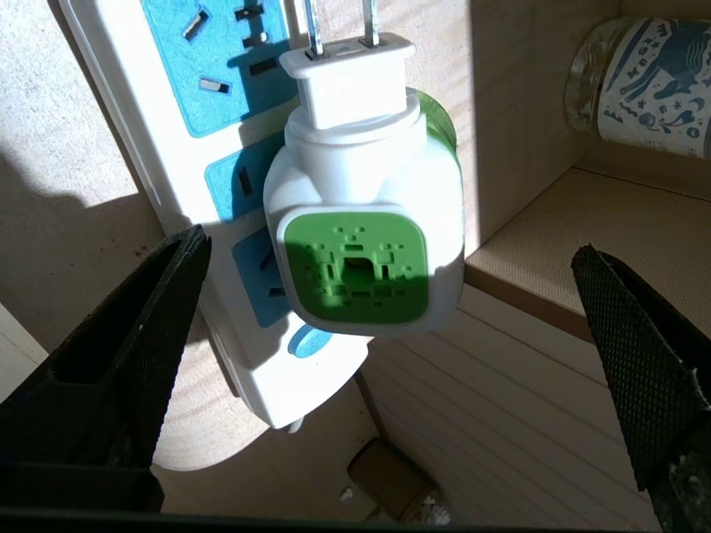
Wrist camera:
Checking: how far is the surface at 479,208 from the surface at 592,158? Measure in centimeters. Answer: 11.4 cm
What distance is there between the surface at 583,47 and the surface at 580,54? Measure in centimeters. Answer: 0.5 cm
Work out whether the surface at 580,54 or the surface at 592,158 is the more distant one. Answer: the surface at 592,158
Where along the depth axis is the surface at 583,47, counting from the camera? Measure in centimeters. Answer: 28.2 cm
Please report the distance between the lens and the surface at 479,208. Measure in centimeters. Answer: 27.3 cm
